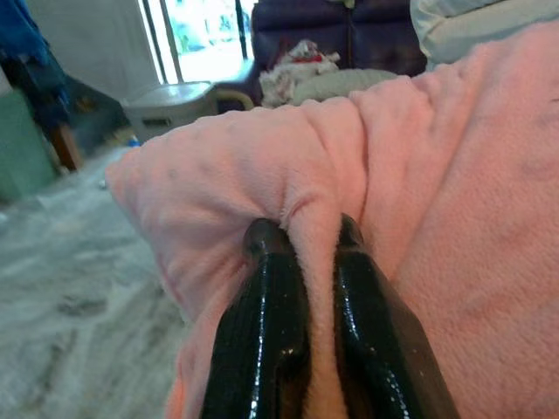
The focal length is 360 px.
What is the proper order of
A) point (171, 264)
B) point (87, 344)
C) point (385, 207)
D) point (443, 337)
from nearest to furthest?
point (443, 337) → point (385, 207) → point (171, 264) → point (87, 344)

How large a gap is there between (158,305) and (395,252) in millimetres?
1152

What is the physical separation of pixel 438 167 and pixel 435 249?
3.0 cm

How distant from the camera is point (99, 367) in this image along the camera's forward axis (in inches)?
37.63

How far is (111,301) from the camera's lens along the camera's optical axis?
1151 millimetres

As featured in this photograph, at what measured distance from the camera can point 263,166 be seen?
101mm

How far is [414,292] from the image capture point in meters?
0.080

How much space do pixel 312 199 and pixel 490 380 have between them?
5.0cm

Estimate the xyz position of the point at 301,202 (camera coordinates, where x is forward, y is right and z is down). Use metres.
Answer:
(0.087, 0.005, -0.003)

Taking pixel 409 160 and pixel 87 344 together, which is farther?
pixel 87 344

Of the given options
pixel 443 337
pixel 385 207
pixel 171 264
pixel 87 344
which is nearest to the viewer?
pixel 443 337

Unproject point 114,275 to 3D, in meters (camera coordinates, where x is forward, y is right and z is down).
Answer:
(1.254, -0.592, 0.223)

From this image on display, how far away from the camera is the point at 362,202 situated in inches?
4.15

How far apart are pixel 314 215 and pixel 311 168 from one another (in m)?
0.018

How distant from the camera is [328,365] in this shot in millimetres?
64

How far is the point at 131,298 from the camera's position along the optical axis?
115.9 centimetres

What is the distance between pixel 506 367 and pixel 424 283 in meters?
0.022

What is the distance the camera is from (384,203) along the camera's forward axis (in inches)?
3.96

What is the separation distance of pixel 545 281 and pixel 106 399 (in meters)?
1.056

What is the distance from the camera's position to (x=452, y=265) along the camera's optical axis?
7.9 centimetres

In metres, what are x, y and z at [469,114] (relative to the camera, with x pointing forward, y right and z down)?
(0.111, 0.059, -0.031)

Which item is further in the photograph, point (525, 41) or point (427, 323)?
point (525, 41)

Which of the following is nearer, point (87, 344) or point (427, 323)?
point (427, 323)
